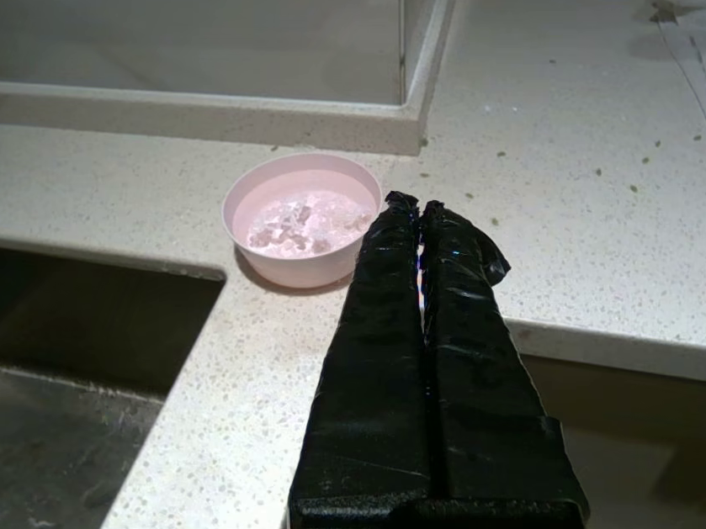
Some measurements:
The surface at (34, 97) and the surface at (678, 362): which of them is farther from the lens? The surface at (34, 97)
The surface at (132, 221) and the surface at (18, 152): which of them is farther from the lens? The surface at (18, 152)
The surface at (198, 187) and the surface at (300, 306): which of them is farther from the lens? The surface at (198, 187)
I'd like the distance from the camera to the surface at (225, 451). 32.7 centimetres
